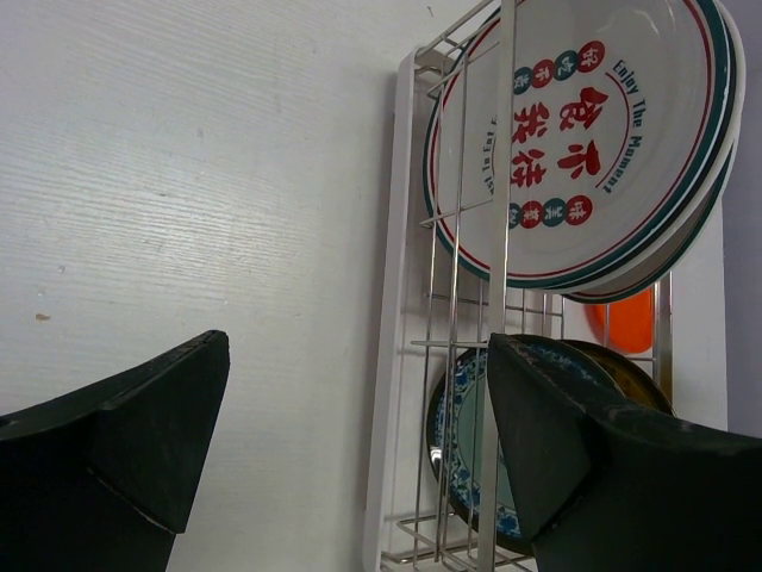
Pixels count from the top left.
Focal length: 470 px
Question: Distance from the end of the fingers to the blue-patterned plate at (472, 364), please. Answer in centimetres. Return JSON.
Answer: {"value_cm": 24.0}

